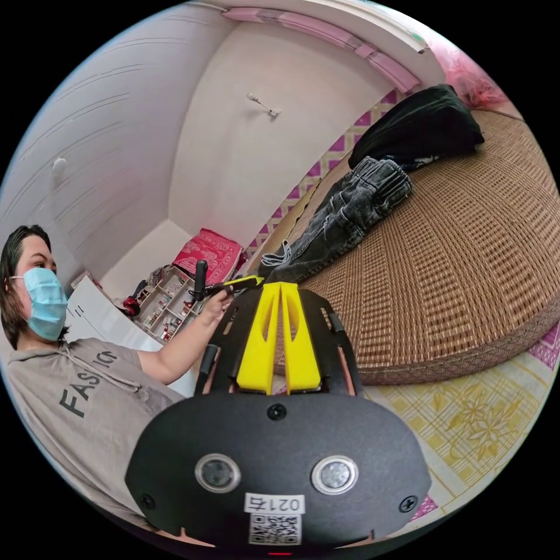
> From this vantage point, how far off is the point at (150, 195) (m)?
2.518 m
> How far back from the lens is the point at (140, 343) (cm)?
209.3 cm
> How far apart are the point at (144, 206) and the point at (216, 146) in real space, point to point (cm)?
202.9 cm
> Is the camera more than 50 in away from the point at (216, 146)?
yes
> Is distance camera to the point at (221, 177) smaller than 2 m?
no
